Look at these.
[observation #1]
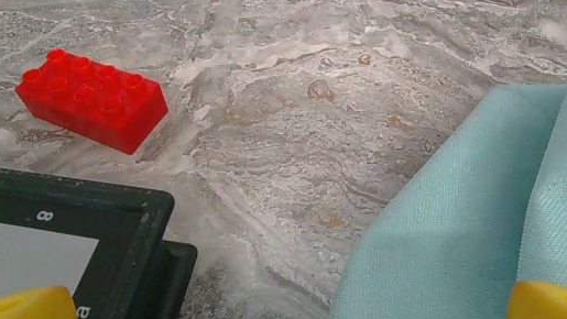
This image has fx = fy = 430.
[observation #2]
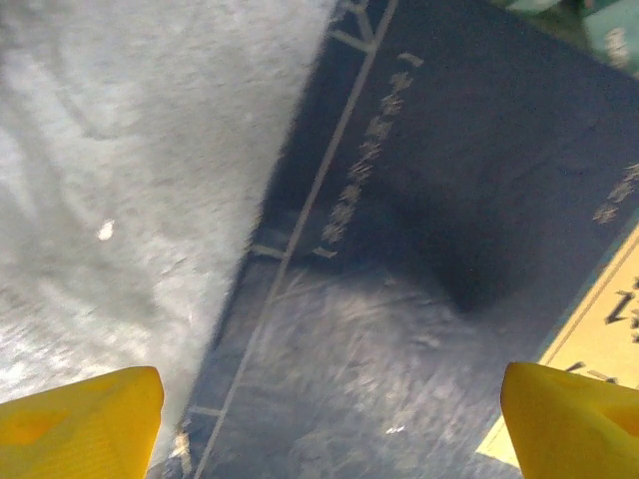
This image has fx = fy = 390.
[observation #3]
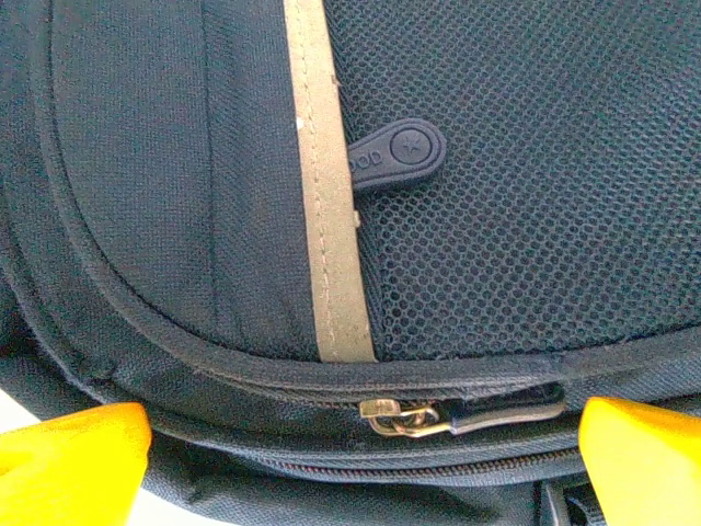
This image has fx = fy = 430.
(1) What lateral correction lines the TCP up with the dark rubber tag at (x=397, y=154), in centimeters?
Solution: right: 0.9 cm
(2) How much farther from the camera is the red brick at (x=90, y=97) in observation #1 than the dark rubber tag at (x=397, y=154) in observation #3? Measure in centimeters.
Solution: 8.9 cm
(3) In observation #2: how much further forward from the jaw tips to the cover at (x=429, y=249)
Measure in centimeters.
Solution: approx. 1.8 cm
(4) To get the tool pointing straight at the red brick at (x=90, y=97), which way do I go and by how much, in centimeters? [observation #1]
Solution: left: 9.1 cm / up: 0.7 cm
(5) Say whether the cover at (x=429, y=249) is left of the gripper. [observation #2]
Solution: no
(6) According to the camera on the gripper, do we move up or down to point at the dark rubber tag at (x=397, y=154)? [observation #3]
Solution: up
